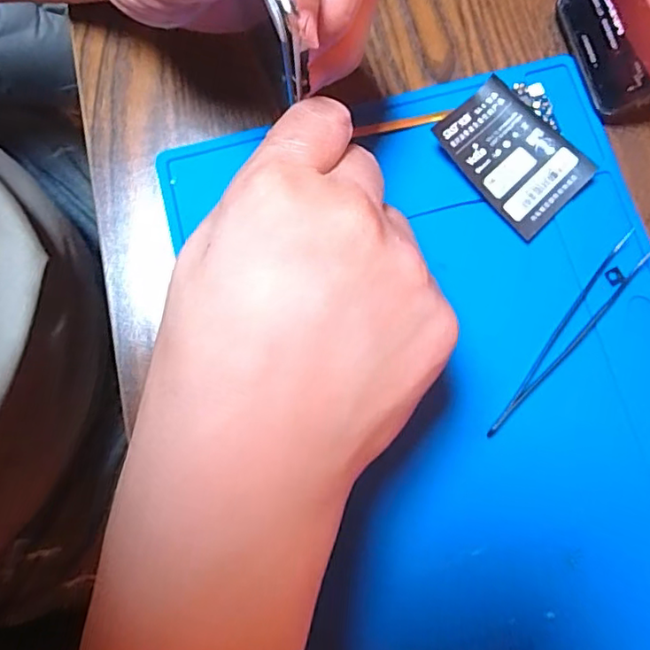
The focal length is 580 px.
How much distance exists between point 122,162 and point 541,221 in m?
0.214

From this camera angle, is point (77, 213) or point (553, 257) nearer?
point (553, 257)

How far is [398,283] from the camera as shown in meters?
0.167

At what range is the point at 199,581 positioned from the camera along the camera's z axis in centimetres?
17.1

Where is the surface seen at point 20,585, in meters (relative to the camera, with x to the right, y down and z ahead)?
(-0.224, 0.187, 0.494)

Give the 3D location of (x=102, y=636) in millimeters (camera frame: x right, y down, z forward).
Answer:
(-57, 78, 173)

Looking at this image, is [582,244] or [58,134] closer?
[582,244]

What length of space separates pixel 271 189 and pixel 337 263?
0.028 metres

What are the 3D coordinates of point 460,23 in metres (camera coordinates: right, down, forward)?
(0.076, -0.169, 0.297)

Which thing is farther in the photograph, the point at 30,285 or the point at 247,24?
the point at 30,285

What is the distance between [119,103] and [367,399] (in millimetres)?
222

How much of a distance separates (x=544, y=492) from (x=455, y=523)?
0.139 ft

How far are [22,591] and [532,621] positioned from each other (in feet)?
1.288

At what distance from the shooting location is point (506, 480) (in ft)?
0.900

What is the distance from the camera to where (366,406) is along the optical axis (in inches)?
6.87

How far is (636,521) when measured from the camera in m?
0.271

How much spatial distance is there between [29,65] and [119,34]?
33.0 cm

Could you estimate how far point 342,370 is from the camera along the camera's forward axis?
16.8cm

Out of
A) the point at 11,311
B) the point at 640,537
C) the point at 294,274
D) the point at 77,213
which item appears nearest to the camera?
the point at 294,274

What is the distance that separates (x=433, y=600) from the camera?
27.2 cm

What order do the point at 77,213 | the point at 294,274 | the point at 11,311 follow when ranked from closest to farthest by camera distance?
the point at 294,274 < the point at 11,311 < the point at 77,213

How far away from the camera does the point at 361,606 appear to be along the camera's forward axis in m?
0.276

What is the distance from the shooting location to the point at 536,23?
0.296 m
